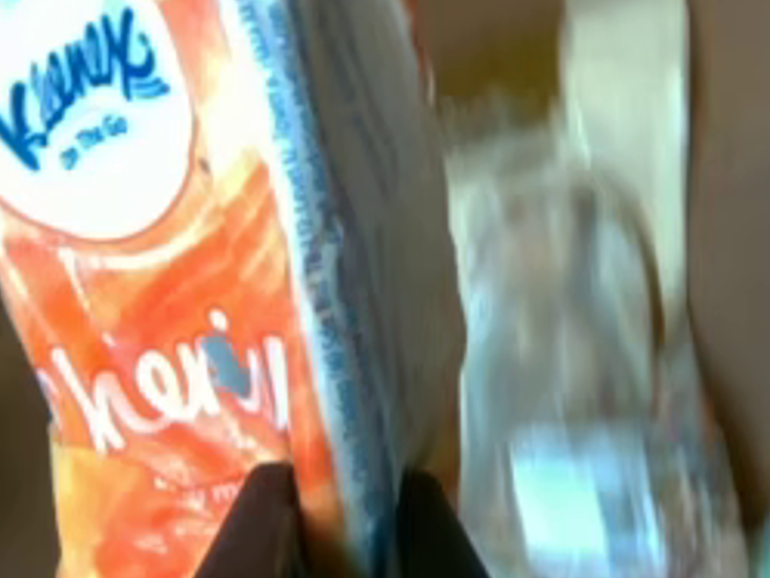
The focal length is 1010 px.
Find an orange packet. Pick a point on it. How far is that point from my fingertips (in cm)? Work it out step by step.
Where the fingertips would meet: at (357, 521), depth ≈ 9.5 cm
Orange packet: at (165, 94), depth ≈ 8.5 cm
Forward = object depth - fingertip depth = 8.5 - 9.5 = -1.0 cm
Right of the fingertips ≈ -1.6 cm
Down from the fingertips ≈ -4.0 cm
Distance = √(forward² + right² + down²) = √((-1.0)² + (-1.6)² + (-4.0)²) = 4.4 cm
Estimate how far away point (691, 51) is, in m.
0.369
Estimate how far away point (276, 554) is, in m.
0.074
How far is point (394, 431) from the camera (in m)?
0.086
